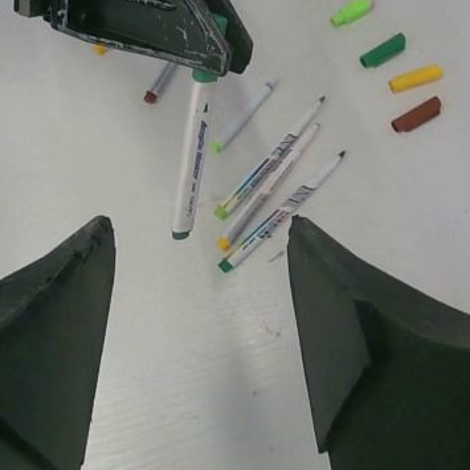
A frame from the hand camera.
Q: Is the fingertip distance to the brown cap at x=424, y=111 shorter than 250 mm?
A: no
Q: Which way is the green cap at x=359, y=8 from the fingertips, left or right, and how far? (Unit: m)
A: 0.135 m to the right
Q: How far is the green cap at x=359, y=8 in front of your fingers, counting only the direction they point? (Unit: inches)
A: ~12.4 in
